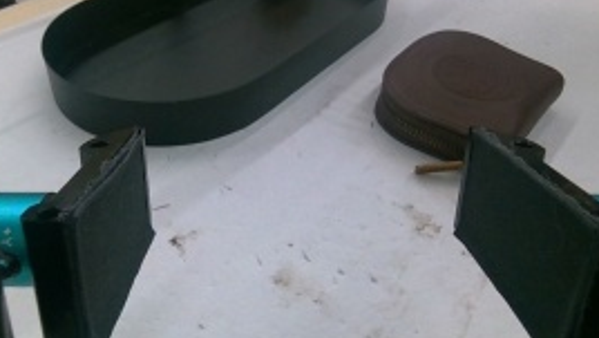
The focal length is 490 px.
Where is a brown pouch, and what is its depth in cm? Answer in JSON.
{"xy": [461, 83], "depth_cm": 27.7}
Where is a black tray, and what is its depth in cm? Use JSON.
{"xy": [186, 48], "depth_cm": 34.8}
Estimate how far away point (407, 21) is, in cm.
40.1
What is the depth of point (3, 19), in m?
0.391
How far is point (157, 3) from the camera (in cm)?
38.0
